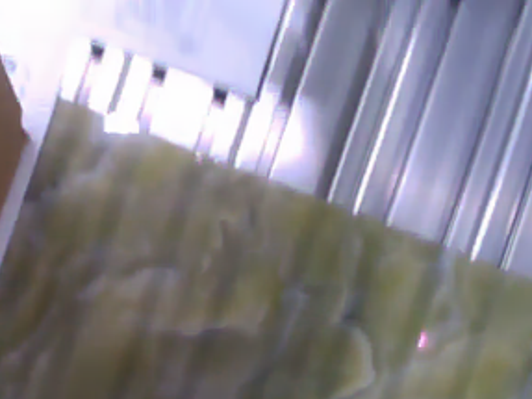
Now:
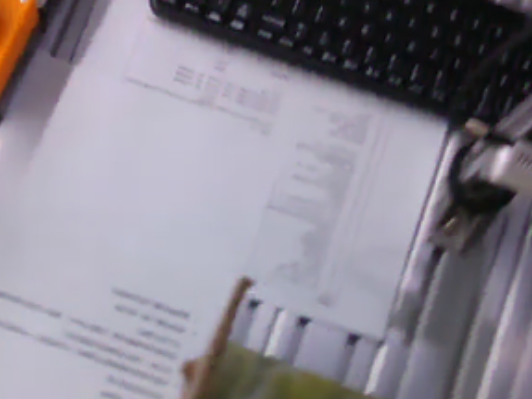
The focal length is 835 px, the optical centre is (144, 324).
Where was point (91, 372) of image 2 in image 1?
hidden
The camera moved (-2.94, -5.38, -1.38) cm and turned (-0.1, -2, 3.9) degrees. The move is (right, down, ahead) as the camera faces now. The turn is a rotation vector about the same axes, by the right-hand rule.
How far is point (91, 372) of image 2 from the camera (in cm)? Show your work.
Match in image 1: hidden, so can't triangulate
Depth by eye ≈ 62.4 cm
